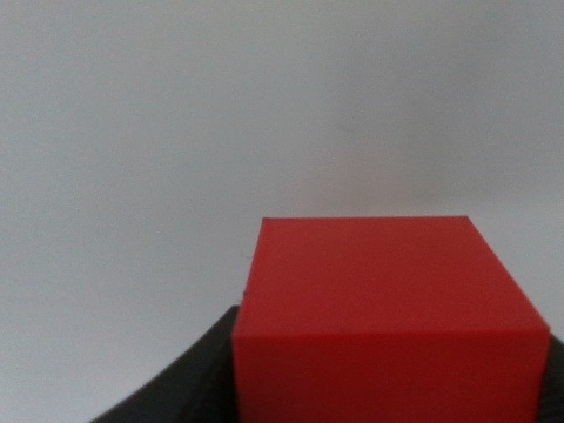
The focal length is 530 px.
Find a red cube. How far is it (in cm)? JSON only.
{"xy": [390, 330], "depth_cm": 9.3}
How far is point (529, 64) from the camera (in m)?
0.162
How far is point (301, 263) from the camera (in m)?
0.117
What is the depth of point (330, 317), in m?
0.097
